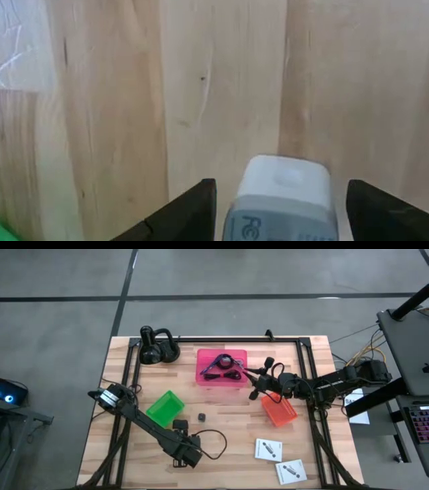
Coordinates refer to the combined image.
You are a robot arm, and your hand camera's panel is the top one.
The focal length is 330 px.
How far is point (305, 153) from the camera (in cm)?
12.6
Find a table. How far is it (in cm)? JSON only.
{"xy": [413, 71], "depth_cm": 11.2}
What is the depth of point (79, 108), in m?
0.132
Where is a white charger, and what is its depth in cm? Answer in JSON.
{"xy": [275, 230], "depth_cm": 9.4}
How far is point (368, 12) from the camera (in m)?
0.108
